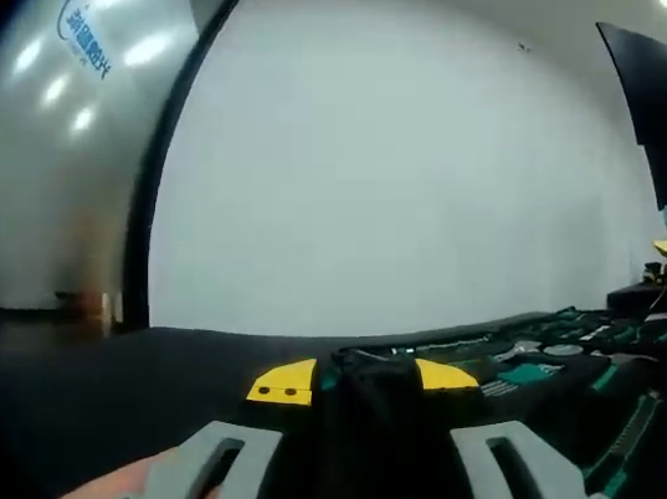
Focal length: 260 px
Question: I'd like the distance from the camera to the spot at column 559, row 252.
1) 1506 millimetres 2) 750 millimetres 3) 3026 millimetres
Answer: 2

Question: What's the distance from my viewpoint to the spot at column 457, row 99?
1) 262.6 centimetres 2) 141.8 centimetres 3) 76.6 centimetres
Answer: 3

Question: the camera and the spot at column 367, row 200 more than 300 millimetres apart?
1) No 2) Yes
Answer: 2

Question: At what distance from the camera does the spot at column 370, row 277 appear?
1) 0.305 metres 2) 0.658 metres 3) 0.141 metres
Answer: 2

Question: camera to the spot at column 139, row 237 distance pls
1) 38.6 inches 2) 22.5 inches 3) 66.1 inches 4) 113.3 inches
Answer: 2

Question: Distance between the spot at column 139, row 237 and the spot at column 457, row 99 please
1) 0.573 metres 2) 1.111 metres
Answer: 2

